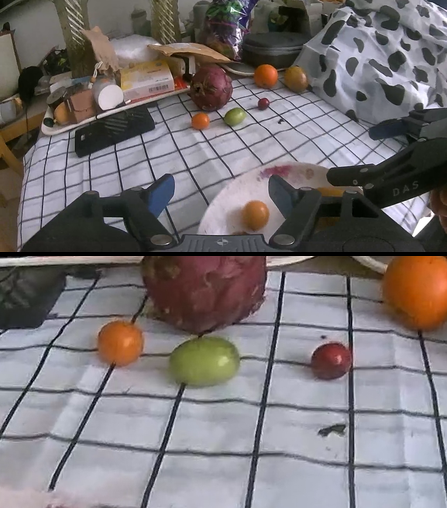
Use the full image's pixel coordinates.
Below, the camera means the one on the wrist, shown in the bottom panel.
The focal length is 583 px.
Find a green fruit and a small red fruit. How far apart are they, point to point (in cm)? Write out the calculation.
Green fruit: pixel (205, 361), depth ≈ 30.7 cm
Small red fruit: pixel (330, 361), depth ≈ 31.7 cm
Offset across the image ≈ 6.8 cm
Depth offset = 31.7 − 30.7 = 1.0 cm
Total distance = √(offset across the image² + depth offset²) = √(6.8² + 1.0²) = 6.9 cm
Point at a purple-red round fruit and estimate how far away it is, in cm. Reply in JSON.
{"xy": [206, 279], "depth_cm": 31.5}
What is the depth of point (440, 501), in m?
0.262
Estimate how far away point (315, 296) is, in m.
0.388
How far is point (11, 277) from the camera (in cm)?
39.6
